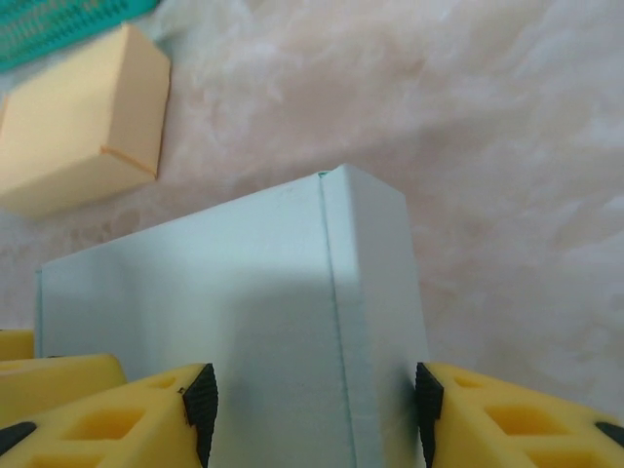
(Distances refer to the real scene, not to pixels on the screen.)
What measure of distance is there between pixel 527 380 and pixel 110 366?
14.2 centimetres

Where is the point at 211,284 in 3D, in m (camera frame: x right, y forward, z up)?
(-0.027, 0.102, -0.012)

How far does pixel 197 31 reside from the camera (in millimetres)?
297

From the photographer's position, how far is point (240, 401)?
3.72 inches

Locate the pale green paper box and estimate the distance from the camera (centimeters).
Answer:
(244, 282), 9.6 centimeters

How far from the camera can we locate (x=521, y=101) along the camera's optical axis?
17.2cm

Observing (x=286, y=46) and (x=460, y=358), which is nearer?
(x=460, y=358)

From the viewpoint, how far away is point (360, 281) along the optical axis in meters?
0.08

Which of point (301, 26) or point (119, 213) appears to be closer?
point (301, 26)

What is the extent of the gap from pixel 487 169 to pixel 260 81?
0.509 ft

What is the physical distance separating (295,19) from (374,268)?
225 mm

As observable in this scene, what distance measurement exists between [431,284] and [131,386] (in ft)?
0.42

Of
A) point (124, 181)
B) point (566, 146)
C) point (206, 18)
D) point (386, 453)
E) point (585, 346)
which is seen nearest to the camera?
point (386, 453)

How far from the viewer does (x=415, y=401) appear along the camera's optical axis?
9.3 cm

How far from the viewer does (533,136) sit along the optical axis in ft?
0.54

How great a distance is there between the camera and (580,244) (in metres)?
0.15

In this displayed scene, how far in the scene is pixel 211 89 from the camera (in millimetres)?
270

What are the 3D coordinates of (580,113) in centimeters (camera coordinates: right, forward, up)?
(11.3, 16.0, 5.2)
